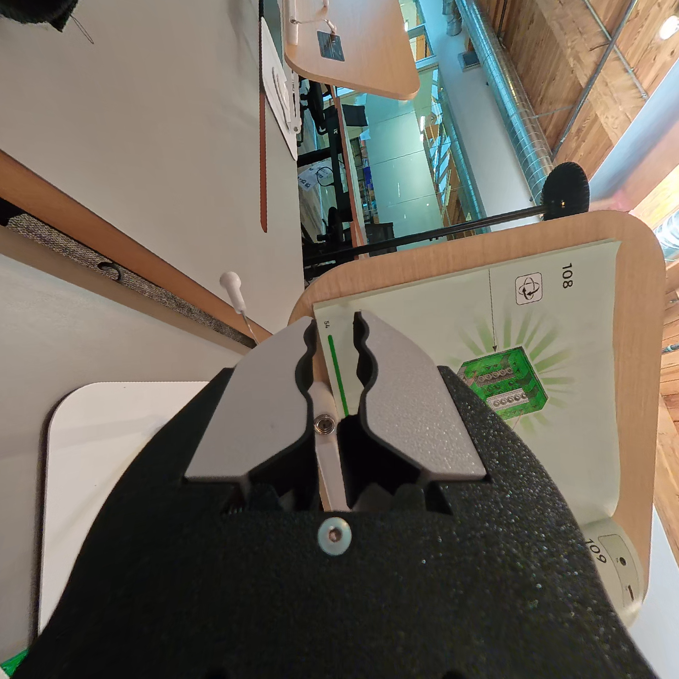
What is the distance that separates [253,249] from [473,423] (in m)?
0.36

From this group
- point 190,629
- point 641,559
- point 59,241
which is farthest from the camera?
point 641,559

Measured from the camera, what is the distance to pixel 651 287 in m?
0.17

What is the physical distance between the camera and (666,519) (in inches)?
105.77

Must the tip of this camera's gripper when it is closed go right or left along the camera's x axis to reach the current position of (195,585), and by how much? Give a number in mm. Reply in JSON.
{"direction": "left", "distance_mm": 21}

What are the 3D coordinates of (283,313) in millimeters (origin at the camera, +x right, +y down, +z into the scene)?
(-86, -39, 432)

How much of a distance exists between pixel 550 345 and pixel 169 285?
11.30 inches

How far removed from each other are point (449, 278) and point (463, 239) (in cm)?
2.3

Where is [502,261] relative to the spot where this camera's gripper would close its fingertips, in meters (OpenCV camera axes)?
(0.093, -0.034, 0.016)

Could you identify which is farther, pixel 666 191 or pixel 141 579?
pixel 666 191

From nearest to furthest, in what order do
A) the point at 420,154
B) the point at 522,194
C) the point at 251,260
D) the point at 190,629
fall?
the point at 190,629 → the point at 251,260 → the point at 522,194 → the point at 420,154

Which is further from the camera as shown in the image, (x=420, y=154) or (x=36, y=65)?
(x=420, y=154)

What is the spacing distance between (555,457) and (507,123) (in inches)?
182.65

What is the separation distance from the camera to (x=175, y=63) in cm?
26.9

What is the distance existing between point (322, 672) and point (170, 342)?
285 mm

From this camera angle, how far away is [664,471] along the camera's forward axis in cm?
277.6

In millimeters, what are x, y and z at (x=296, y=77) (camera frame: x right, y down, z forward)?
(-102, -622, 677)

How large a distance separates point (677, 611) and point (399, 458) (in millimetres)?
4552

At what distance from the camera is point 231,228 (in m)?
0.32

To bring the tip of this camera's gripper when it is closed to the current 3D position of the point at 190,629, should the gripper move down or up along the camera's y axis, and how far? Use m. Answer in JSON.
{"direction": "down", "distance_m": 0.050}

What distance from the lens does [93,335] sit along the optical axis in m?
0.20

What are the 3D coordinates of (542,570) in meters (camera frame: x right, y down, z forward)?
(0.035, 0.040, 0.049)

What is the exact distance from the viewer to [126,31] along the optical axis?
21.5cm

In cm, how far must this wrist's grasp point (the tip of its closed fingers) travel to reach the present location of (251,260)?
25.8

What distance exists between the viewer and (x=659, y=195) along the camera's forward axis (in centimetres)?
202.5

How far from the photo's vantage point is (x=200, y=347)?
31.0 cm

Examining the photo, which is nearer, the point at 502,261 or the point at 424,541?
the point at 424,541
